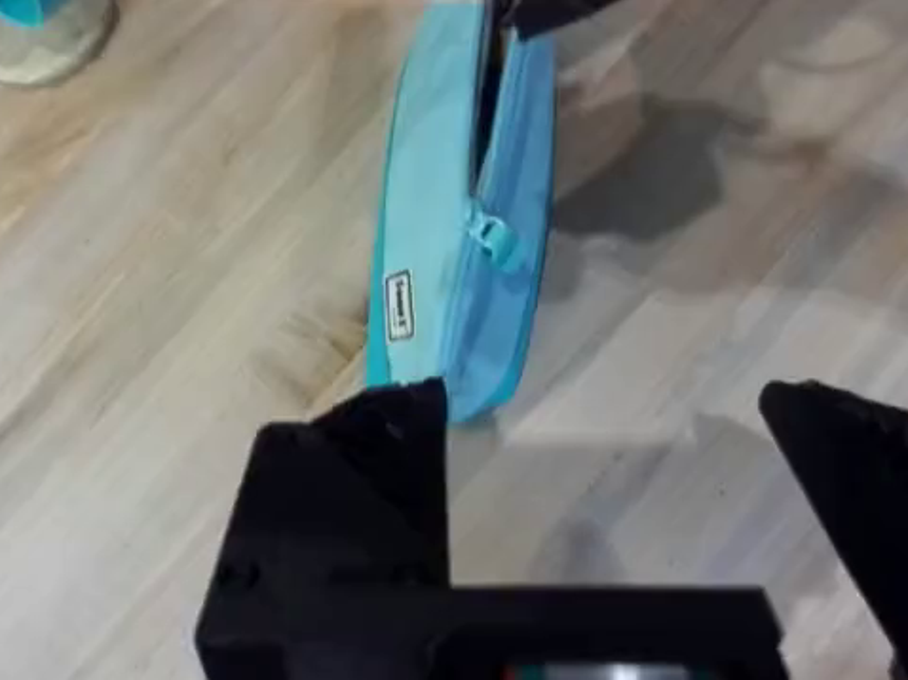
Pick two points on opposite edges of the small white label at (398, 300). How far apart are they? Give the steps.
Actual size ~ 3.2 cm
Edge pixels: (397, 273), (401, 339)
Size in the image = sqrt((401 - 397)**2 + (339 - 273)**2) = 66 px
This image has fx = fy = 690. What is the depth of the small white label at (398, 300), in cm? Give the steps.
Depth = focal length * actual size / size in the image = 690 * 3.2 / 66 = 33.5 cm
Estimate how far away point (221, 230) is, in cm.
40.6
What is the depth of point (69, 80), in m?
0.448
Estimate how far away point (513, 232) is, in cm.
28.1
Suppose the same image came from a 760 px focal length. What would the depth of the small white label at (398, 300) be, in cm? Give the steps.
Depth = focal length * actual size / size in the image = 760 * 3.2 / 66 = 36.8 cm
